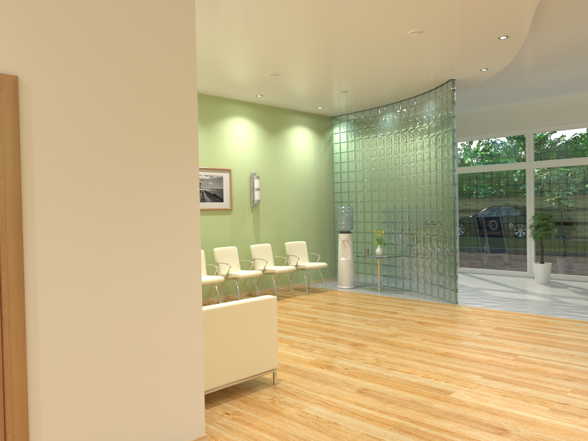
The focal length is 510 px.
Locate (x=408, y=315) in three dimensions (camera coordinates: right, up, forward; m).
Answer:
(1.55, -1.29, 6.90)

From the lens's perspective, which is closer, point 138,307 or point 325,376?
point 138,307

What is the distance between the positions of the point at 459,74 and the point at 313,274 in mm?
4610

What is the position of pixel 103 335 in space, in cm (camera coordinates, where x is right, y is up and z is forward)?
(-103, -62, 274)

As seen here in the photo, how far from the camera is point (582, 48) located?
6675mm

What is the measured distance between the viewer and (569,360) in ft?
15.6

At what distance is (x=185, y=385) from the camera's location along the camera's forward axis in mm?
3111

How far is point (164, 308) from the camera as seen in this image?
3.01 m

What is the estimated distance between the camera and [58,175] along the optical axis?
258 centimetres

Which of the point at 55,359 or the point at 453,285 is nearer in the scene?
the point at 55,359

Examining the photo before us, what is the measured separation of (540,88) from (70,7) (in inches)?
330

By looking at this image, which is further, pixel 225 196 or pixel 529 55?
pixel 225 196

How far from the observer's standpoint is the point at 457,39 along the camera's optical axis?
5777mm

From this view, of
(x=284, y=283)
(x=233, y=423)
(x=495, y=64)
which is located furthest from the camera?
(x=284, y=283)

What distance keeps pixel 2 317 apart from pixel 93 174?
2.70ft

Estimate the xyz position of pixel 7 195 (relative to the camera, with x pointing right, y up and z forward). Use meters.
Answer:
(-1.35, 0.12, 2.39)

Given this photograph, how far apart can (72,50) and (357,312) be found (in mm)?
5454

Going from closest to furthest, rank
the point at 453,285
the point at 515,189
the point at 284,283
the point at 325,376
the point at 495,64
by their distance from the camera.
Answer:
the point at 325,376 < the point at 495,64 < the point at 453,285 < the point at 284,283 < the point at 515,189

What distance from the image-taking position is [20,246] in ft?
7.99

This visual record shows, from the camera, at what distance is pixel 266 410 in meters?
3.70

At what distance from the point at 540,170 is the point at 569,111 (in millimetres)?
1225

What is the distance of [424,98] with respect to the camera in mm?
8426

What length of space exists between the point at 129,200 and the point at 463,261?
9.75m
